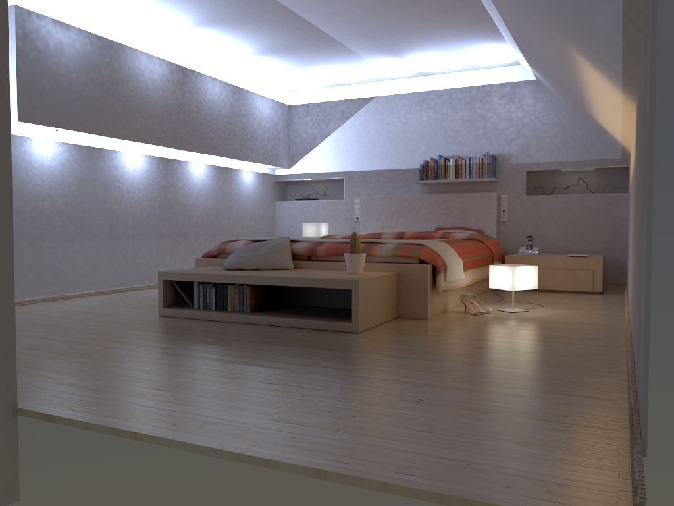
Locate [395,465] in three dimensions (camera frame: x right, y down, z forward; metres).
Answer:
(0.15, 0.54, 1.49)

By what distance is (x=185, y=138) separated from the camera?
5.86m

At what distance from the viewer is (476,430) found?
1740 mm

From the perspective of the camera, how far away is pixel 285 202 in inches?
306

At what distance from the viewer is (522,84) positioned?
6.39 metres

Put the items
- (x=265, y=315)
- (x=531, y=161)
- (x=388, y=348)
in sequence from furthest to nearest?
1. (x=531, y=161)
2. (x=265, y=315)
3. (x=388, y=348)

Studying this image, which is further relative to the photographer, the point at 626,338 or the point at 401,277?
the point at 401,277

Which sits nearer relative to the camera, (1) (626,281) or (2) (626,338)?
(2) (626,338)

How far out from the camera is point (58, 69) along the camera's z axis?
14.9 ft

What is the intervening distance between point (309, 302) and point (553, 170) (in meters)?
3.75

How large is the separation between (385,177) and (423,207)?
25.6 inches

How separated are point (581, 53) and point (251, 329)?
238 cm

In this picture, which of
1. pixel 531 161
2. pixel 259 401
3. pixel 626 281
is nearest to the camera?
pixel 259 401

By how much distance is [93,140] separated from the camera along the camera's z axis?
512cm

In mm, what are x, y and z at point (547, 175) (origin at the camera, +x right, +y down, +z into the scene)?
(2377, -874, 6597)

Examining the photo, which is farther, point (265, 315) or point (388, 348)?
point (265, 315)

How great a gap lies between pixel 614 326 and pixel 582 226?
9.40ft

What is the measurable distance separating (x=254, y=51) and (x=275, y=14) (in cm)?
107

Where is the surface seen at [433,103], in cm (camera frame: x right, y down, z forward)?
(113, -175, 683)

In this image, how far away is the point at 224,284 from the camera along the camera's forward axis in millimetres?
3859

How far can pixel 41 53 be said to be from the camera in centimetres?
440

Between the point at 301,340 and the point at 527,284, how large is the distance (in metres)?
1.86

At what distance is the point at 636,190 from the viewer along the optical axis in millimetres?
2716
